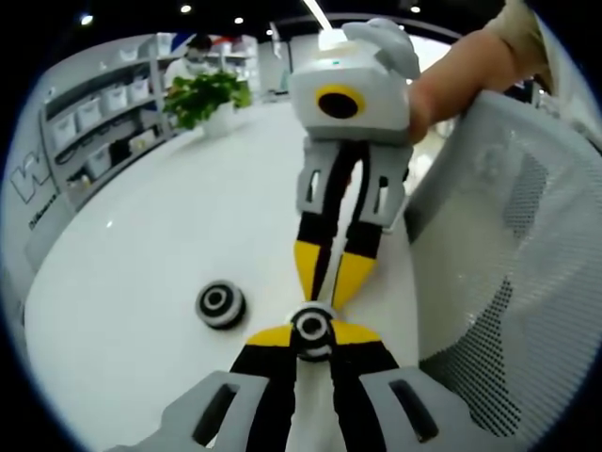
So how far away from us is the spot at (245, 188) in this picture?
31 cm
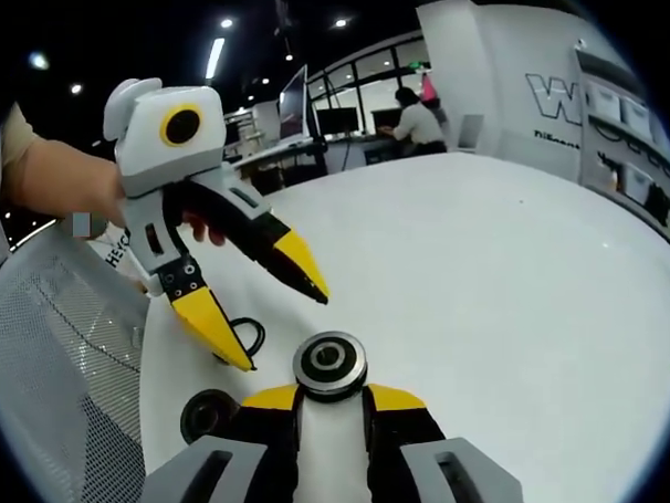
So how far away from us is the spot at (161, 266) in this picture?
10 cm
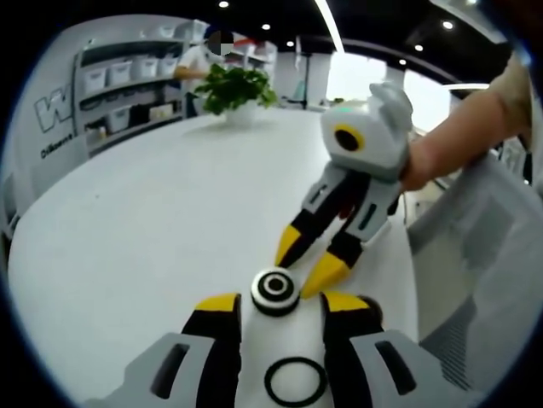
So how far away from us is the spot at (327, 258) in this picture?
14 cm
